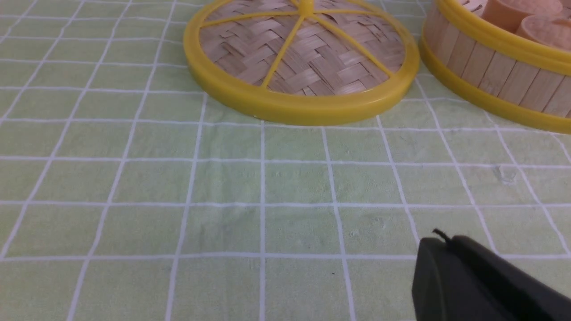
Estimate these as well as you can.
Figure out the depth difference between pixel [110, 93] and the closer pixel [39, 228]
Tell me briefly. Measured from the camera, pixel [110, 93] sits behind pixel [39, 228] by 9.0 cm.
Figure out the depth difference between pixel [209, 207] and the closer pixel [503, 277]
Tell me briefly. Measured from the camera, pixel [209, 207] sits behind pixel [503, 277] by 16.6 cm.
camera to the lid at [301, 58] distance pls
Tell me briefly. The z-distance from the camera to the lid at [301, 58] is 33.4 cm.
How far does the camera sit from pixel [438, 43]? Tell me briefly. The estimated depth of pixel [438, 43] from the camera is 36.9 cm.
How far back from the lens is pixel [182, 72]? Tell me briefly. In camera coordinates, pixel [182, 72] has a depth of 35.6 cm.
